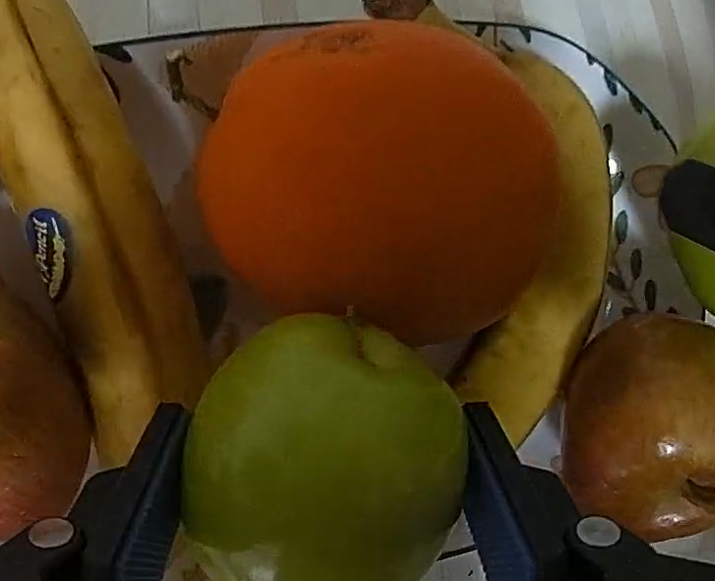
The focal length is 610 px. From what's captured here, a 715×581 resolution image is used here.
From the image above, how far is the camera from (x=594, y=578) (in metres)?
0.068

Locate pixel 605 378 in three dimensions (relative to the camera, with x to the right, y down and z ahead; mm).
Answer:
(63, 23, 144)

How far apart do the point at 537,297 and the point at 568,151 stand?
4.1cm

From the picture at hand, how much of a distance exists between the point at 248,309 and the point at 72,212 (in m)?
0.065

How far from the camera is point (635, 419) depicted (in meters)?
0.133

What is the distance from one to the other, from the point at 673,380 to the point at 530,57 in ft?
0.322

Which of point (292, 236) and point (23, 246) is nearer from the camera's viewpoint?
point (292, 236)

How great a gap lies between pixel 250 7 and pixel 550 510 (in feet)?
0.561

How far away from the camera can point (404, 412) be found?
3.79 inches

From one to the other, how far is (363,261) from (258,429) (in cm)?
3.9

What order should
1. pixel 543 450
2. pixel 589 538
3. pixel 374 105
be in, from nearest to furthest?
1. pixel 589 538
2. pixel 374 105
3. pixel 543 450

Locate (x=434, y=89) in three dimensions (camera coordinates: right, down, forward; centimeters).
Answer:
(1.5, -3.9, 11.2)

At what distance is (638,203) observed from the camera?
193 millimetres

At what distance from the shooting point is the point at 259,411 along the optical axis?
94 millimetres

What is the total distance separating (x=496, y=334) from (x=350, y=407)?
0.080m

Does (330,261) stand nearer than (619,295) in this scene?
Yes

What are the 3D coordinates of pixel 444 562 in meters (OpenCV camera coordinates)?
(0.032, 0.096, 0.197)

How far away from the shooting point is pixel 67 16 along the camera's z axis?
120 mm

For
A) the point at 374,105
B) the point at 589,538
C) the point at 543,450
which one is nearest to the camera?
the point at 589,538

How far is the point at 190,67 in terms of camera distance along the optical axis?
154 millimetres

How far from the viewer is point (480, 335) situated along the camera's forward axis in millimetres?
166

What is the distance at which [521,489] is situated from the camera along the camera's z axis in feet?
0.287

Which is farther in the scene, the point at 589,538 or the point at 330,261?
the point at 330,261
